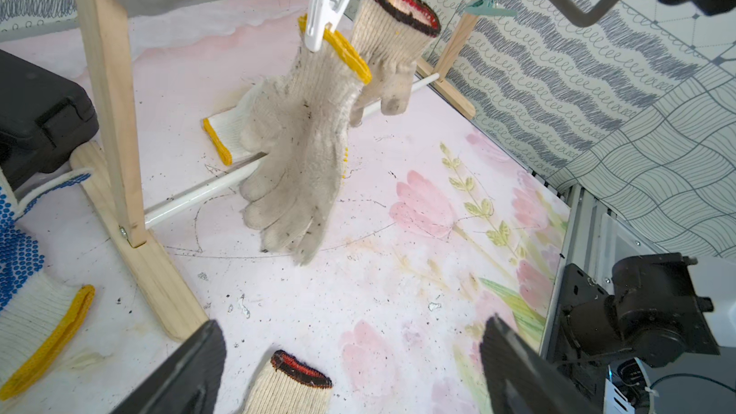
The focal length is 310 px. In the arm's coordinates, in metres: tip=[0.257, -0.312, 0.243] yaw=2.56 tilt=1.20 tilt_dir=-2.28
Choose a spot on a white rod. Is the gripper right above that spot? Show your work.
White rod: pixel (212, 187)
Going straight down, the gripper lands at: (268, 403)
Gap right in the picture ≈ -0.092 m
Gap up in the picture ≈ 0.171 m
Picture right, in the arm's axes = (cos(yaw), sin(yaw)) = (cos(2.56), sin(2.56)) = (-0.836, 0.549)
Picture up, in the arm's axes = (-sin(yaw), cos(yaw)) = (-0.549, -0.836)
Move = gap right * picture right + gap up * picture up = -0.092 * (-0.836, 0.549) + 0.171 * (-0.549, -0.836) = (-0.017, -0.193) m
Goal = tip + move = (0.257, -0.312) + (-0.017, -0.193) = (0.240, -0.505) m
Distance to move = sqrt((-0.017)^2 + (-0.193)^2) = 0.194 m
Lined up (within 0.02 m)? 0.194 >= 0.02, so no
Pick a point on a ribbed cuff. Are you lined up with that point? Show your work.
Ribbed cuff: pixel (9, 357)
Going straight down, the gripper lands at: (268, 403)
Gap right in the picture ≈ -0.188 m
Gap up in the picture ≈ 0.020 m
Picture right, in the arm's axes = (cos(yaw), sin(yaw)) = (cos(2.56), sin(2.56)) = (-0.836, 0.549)
Picture up, in the arm's axes = (-sin(yaw), cos(yaw)) = (-0.549, -0.836)
Move = gap right * picture right + gap up * picture up = -0.188 * (-0.836, 0.549) + 0.020 * (-0.549, -0.836) = (0.146, -0.120) m
Goal = tip + move = (0.257, -0.312) + (0.146, -0.120) = (0.403, -0.432) m
Distance to move = sqrt(0.146^2 + (-0.120)^2) = 0.189 m
Lined up (within 0.02 m)? 0.189 >= 0.02, so no
